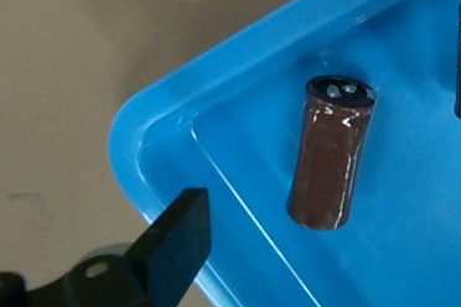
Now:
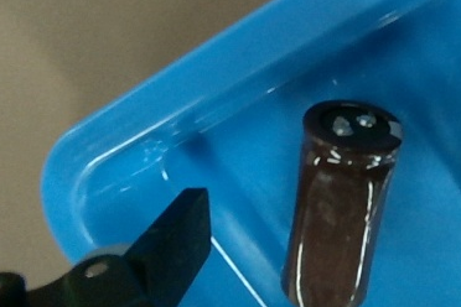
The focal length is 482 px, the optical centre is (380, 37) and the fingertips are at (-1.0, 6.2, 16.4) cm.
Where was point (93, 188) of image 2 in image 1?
[145, 141]
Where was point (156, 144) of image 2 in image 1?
[190, 110]
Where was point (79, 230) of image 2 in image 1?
[136, 173]
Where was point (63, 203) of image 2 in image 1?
[124, 152]
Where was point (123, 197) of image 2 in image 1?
[165, 149]
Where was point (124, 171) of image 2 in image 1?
[166, 130]
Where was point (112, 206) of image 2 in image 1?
[158, 155]
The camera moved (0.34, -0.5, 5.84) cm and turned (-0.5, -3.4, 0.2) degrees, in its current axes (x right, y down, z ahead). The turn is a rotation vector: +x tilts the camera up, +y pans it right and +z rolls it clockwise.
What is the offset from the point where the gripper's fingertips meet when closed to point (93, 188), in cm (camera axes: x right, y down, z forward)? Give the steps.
Match in image 1: (145, 141)
Lens distortion: small
Without the rotation = (145, 141) rotated by (0.5, 3.4, -0.2) degrees = (180, 135)
Disparity in x = 180 - 93 = 87 px
Pixels from centre = 180 - 380 = -200 px
Depth = (focal length * move right - pixels from centre * move ahead) / disparity = (482 * 0.34 - (-200) * 5.84) / 87 = (163.88 - (-1168)) / 87 = 1331.88 / 87 = 15.3 cm
Right of the camera = (x - centre x) * depth / focal length = (93 - 380) * 15.3 / 482 = -9.1 cm
Down from the camera = (y - centre y) * depth / focal length = (188 - 37) * 15.3 / 482 = 4.8 cm
Offset = (right, down, depth) - fingertips = (-9.1, 4.8, 15.3) - (-1.0, 6.2, 16.4) = (-8.1, -1.4, -1.1) cm
Between the fingers? no
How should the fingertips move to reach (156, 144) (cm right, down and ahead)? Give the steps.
Match in image 1: (190, 110)
Lens distortion: small
Without the rotation = (190, 110) rotated by (0.5, 3.4, -0.2) degrees = (223, 105)
Disparity in x = 223 - 156 = 67 px
Pixels from centre = 223 - 380 = -157 px
Depth = (focal length * move right - pixels from centre * move ahead) / disparity = (482 * 0.34 - (-157) * 5.84) / 67 = (163.88 - (-916.88)) / 67 = 1080.76 / 67 = 16.1 cm
Right of the camera = (x - centre x) * depth / focal length = (156 - 380) * 16.1 / 482 = -7.5 cm
Down from the camera = (y - centre y) * depth / focal length = (144 - 37) * 16.1 / 482 = 3.6 cm
Offset = (right, down, depth) - fingertips = (-7.5, 3.6, 16.1) - (-1.0, 6.2, 16.4) = (-6.5, -2.6, -0.3) cm
Between the fingers? no
